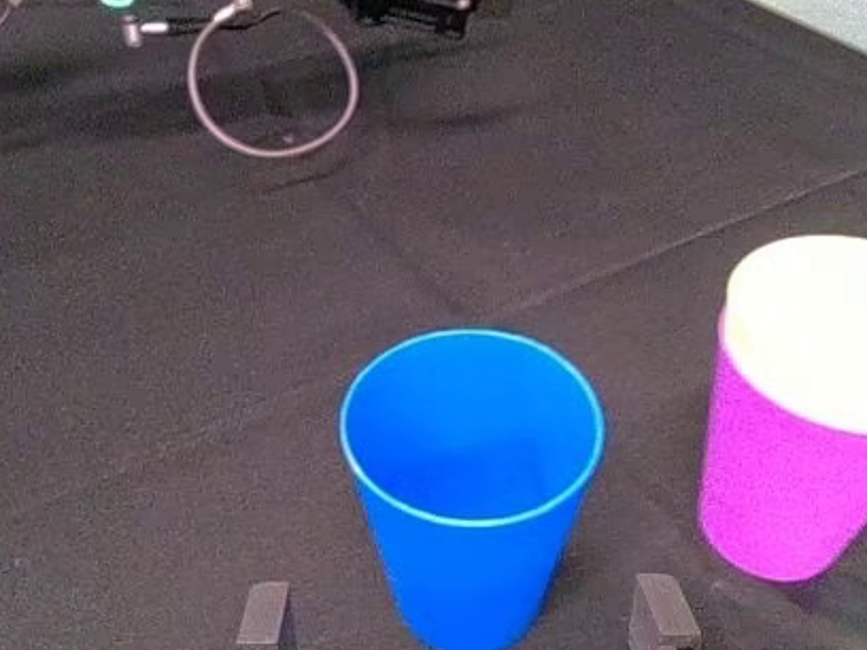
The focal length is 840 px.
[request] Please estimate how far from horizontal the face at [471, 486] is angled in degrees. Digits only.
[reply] 82
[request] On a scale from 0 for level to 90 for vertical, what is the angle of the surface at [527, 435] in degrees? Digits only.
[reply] 84
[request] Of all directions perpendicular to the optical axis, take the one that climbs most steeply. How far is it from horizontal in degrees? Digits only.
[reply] 48
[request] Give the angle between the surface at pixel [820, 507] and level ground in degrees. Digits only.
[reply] 82
